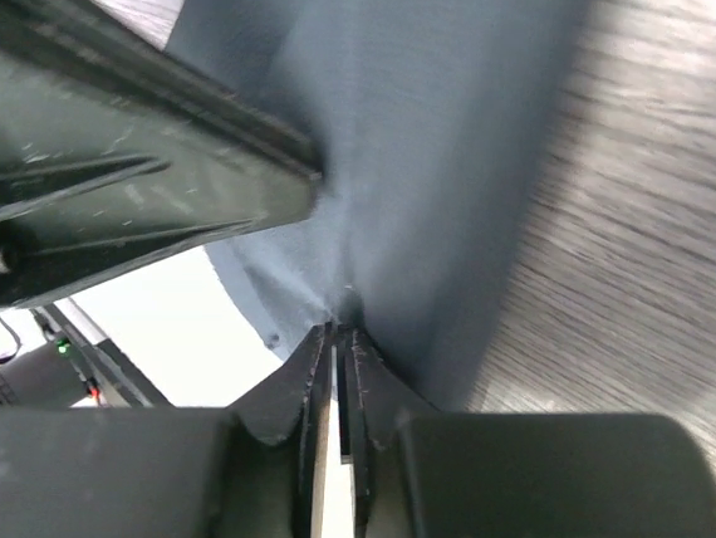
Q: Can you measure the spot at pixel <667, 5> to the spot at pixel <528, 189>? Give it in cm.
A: 3.4
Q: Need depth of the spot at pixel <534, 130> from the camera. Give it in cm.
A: 8.8
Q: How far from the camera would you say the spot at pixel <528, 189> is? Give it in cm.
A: 9.4
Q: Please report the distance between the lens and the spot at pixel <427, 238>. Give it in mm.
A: 113
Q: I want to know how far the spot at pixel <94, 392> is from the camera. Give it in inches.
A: 16.9
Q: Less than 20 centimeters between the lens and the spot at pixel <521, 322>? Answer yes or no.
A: Yes
